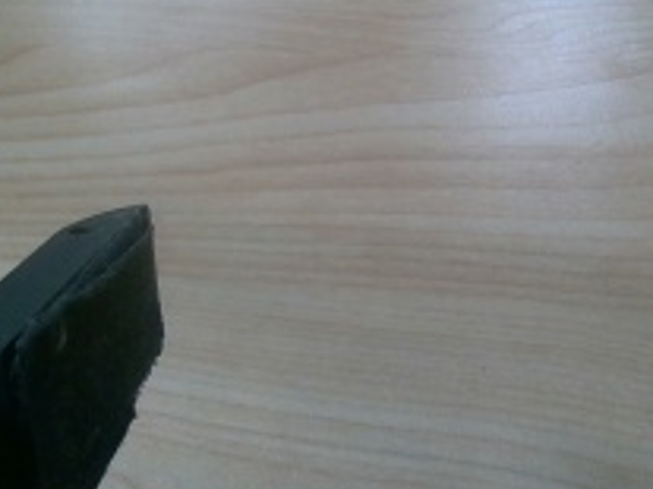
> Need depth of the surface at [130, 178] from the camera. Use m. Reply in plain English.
Measured from the camera, the surface at [130, 178] is 0.182 meters away.
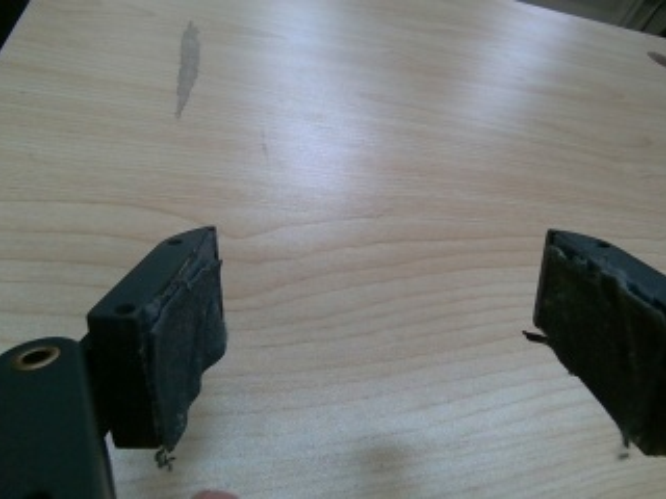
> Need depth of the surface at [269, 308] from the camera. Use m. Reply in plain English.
Measured from the camera, the surface at [269, 308] is 0.137 meters away.
